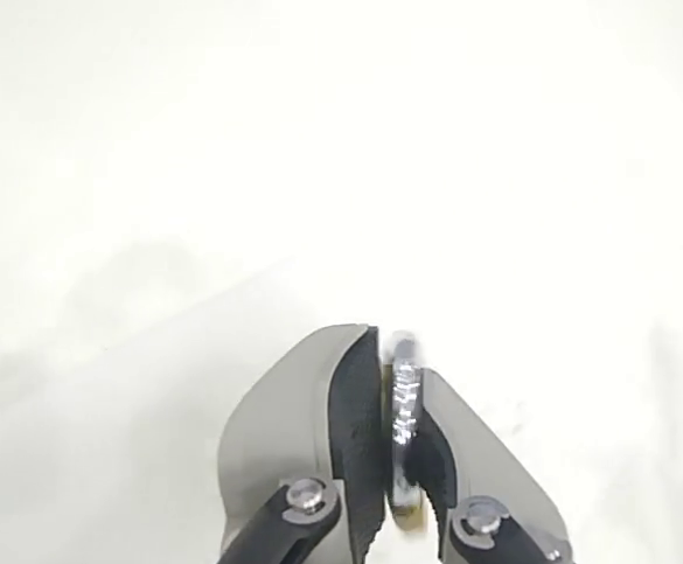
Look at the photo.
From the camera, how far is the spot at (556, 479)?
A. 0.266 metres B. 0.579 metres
A. 0.266 metres
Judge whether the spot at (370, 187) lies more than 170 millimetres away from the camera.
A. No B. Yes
B. Yes
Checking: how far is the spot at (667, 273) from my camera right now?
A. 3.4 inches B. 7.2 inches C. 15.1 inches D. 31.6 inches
C. 15.1 inches
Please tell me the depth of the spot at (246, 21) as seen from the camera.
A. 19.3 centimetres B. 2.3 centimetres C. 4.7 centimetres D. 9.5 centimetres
A. 19.3 centimetres
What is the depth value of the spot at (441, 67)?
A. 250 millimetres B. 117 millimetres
A. 250 millimetres
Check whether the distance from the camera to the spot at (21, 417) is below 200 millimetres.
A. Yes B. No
A. Yes
